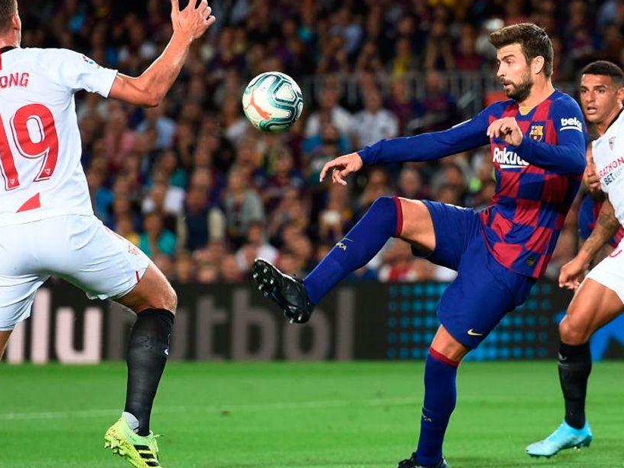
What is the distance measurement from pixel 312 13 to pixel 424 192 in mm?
6909

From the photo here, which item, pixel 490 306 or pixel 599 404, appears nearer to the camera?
pixel 490 306

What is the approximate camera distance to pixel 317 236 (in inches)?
1340

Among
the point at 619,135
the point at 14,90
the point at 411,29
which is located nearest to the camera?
the point at 14,90

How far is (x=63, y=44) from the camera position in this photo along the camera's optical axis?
133 feet

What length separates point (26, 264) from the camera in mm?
12815

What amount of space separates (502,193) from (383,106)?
21.7m

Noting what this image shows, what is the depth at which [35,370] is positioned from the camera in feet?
100

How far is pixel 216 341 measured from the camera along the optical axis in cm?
3208

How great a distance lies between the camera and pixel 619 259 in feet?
55.3

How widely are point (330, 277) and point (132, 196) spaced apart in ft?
69.4

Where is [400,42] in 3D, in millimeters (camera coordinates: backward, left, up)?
(-38207, -1229, 2658)

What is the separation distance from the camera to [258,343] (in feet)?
105

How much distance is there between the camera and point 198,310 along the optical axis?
32.0 metres

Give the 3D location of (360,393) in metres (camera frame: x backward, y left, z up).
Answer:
(-25.56, -0.45, -1.48)

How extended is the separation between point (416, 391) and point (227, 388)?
1898 millimetres

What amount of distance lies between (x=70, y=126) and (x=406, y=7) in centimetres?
2787

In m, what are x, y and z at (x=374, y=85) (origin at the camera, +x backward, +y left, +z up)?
(-36.56, -0.82, 1.97)

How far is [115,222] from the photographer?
34.6 meters

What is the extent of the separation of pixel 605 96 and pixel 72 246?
4.96 metres

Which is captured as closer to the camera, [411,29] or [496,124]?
[496,124]

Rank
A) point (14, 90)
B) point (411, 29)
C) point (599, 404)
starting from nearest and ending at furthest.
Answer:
1. point (14, 90)
2. point (599, 404)
3. point (411, 29)

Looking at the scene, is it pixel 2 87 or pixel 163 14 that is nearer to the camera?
pixel 2 87
